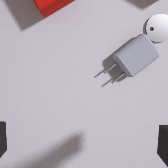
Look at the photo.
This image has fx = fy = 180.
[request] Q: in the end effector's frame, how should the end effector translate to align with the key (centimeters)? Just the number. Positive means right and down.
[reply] 8.2, -8.6
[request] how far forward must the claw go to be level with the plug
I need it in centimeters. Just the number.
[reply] 5.5
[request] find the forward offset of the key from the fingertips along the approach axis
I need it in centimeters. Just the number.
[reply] 7.0
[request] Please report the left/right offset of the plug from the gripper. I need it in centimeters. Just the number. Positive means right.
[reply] 5.0
